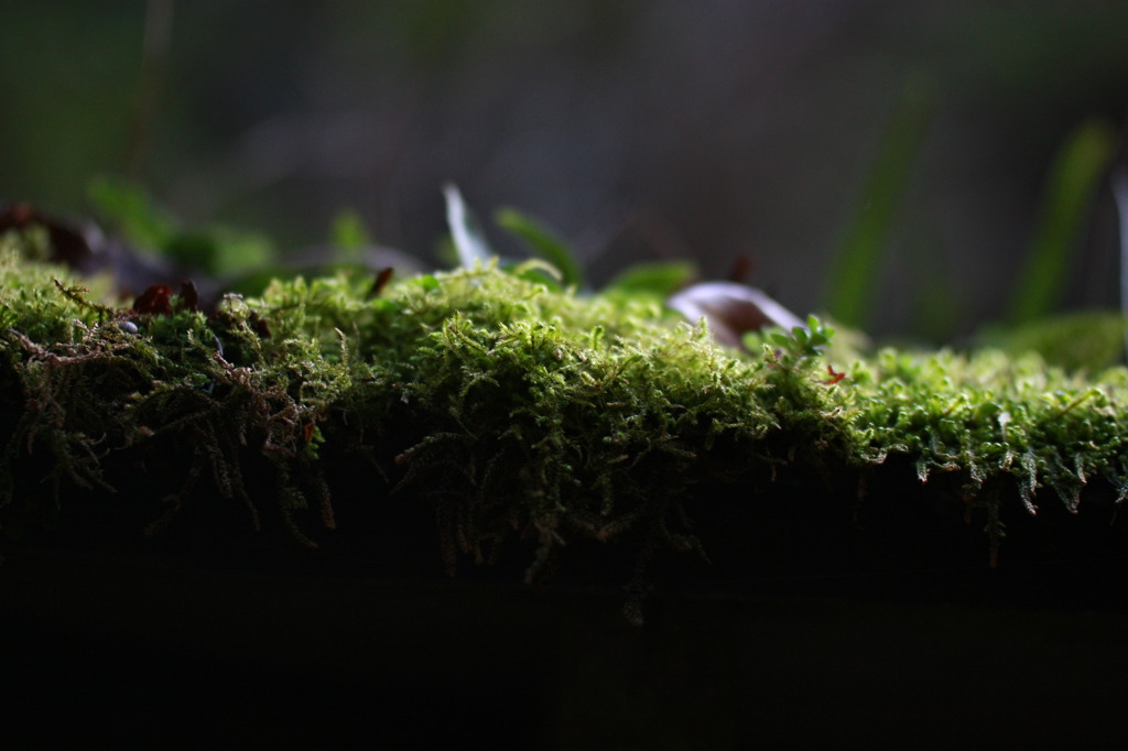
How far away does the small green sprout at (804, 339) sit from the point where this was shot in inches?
6.1
